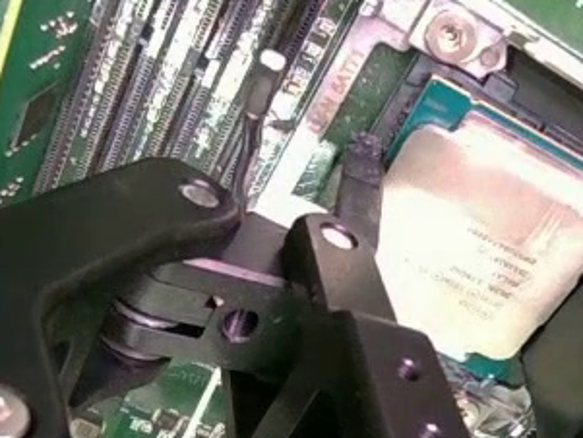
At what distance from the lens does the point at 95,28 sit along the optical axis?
0.466ft

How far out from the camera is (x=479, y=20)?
128mm

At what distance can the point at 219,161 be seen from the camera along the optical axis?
5.95 inches

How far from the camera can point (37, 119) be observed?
0.138m

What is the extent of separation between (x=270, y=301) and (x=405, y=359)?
0.088ft

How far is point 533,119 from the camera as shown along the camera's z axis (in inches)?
5.33

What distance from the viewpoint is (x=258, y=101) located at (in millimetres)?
144

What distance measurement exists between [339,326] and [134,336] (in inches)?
1.20

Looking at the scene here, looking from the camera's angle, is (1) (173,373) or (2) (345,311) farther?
(1) (173,373)

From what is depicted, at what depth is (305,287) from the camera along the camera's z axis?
0.102 m

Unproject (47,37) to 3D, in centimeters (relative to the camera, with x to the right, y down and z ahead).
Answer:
(-3.6, -2.7, 12.5)

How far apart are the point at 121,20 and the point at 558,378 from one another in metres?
0.098

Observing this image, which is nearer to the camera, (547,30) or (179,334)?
(179,334)

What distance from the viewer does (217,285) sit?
10.3 cm

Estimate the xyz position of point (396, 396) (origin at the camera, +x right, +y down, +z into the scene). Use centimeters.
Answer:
(1.1, 1.8, 7.7)

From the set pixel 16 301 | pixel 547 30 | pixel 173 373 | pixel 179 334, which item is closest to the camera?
pixel 16 301

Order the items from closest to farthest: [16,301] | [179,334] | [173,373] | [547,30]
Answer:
[16,301] → [179,334] → [547,30] → [173,373]

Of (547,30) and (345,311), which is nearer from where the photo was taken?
(345,311)

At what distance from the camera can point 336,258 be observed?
10.3 cm

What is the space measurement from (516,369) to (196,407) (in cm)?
7.6

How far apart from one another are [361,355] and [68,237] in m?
0.035

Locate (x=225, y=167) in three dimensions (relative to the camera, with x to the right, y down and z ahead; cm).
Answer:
(-1.2, -0.9, 15.1)

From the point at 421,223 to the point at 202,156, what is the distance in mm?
43
